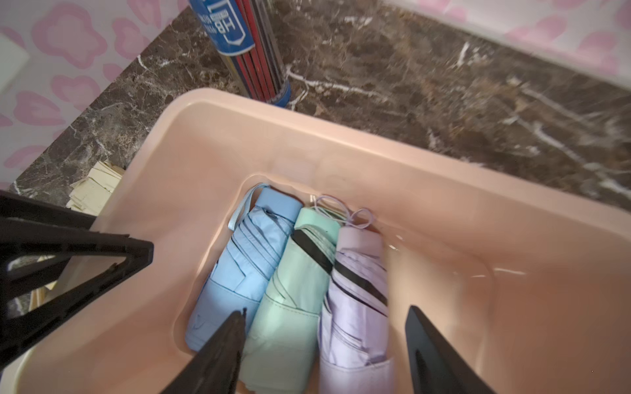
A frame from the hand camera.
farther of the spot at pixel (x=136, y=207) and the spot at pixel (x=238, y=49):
the spot at pixel (x=238, y=49)
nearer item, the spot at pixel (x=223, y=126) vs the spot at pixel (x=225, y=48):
the spot at pixel (x=223, y=126)
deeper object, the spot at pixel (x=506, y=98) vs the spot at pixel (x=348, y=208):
the spot at pixel (x=506, y=98)
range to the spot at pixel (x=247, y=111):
15 centimetres
